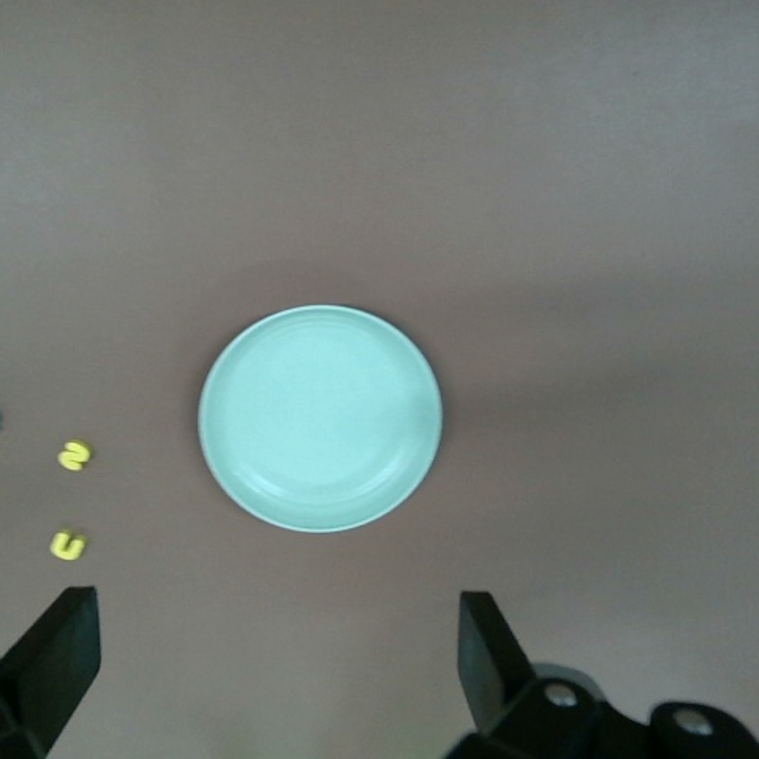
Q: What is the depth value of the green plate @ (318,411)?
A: 52.5 cm
